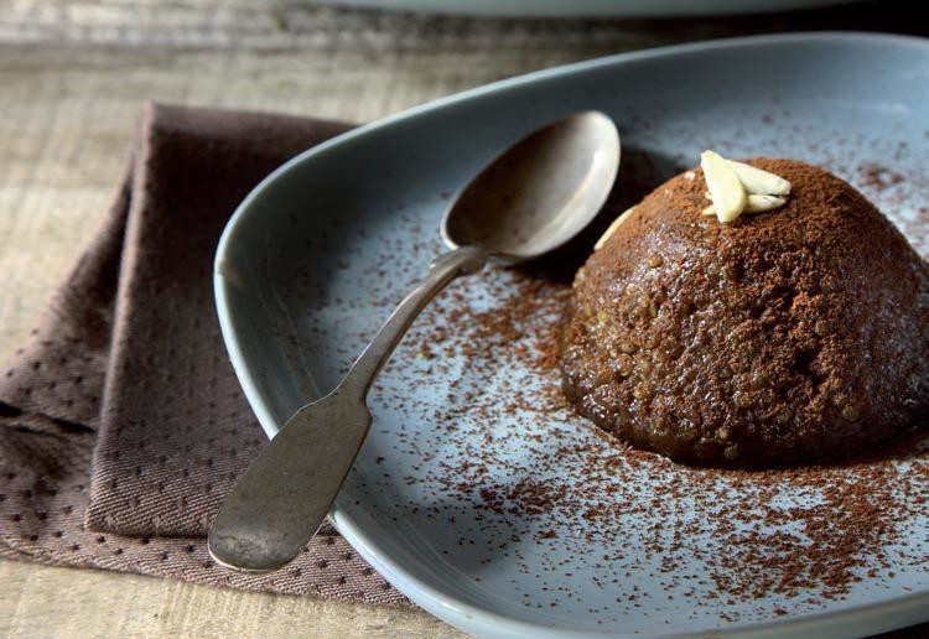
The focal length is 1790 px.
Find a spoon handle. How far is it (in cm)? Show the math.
Pixel: (316, 448)
Endpoints: (232, 567), (462, 248)
Apparent size = sqrt((462 - 232)**2 + (567 - 248)**2) = 393 px
Actual size ~ 7.2 cm
Depth = focal length * actual size / apparent size = 1790 * 7.2 / 393 = 32.8 cm
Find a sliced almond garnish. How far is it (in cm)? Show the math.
Pixel: (754, 204)
Endpoints: (704, 211), (785, 201)
Apparent size = sqrt((785 - 704)**2 + (211 - 201)**2) = 82 px
Actual size ~ 1.7 cm
Depth = focal length * actual size / apparent size = 1790 * 1.7 / 82 = 37.1 cm
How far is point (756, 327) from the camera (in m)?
0.355
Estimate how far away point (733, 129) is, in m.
0.441
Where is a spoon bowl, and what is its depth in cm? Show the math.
Pixel: (538, 190)
Endpoints: (451, 248), (618, 134)
Apparent size = sqrt((618 - 451)**2 + (248 - 134)**2) = 202 px
Actual size ~ 4.8 cm
Depth = focal length * actual size / apparent size = 1790 * 4.8 / 202 = 42.5 cm
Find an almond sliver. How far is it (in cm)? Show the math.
Pixel: (722, 186)
Endpoints: (709, 151), (735, 218)
Apparent size = sqrt((735 - 709)**2 + (218 - 151)**2) = 72 px
Actual size ~ 1.4 cm
Depth = focal length * actual size / apparent size = 1790 * 1.4 / 72 = 34.8 cm
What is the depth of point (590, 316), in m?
0.381
